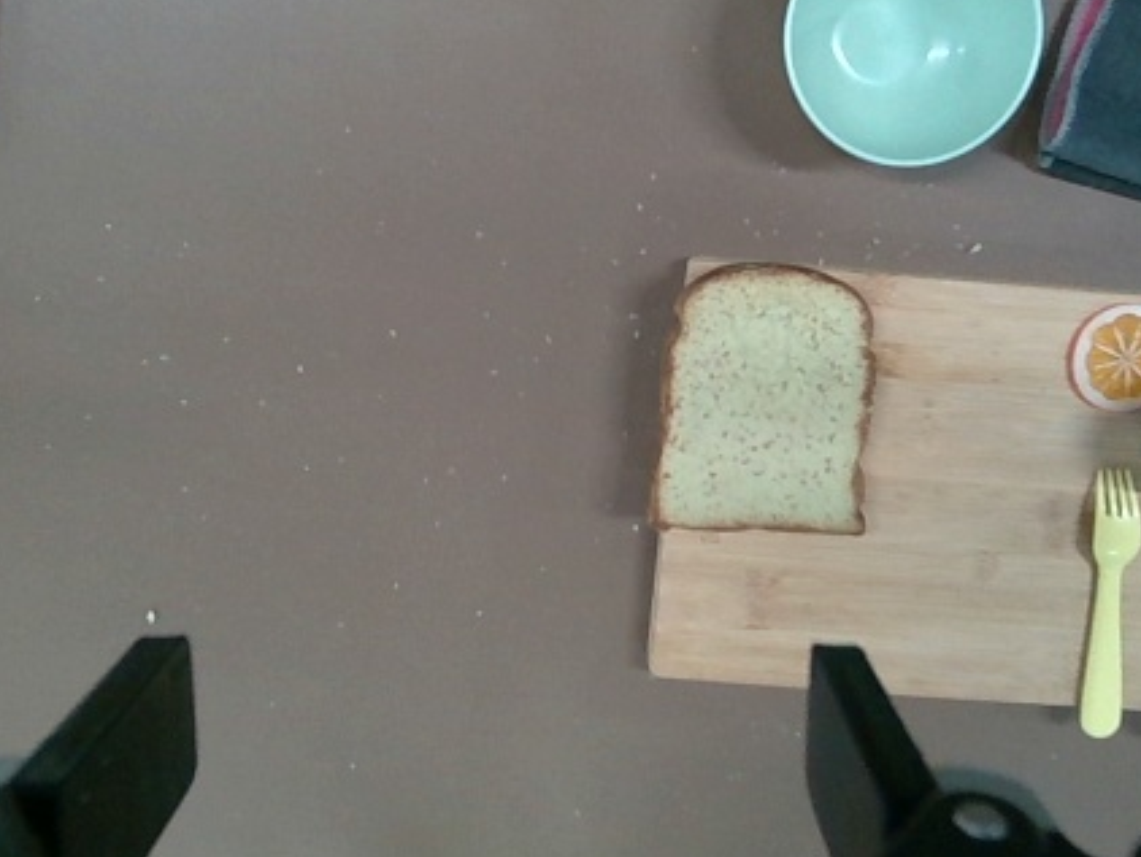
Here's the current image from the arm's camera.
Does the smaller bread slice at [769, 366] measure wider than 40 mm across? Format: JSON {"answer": true}
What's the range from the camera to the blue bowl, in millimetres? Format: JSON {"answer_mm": 516}
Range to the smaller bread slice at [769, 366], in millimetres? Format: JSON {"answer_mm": 532}
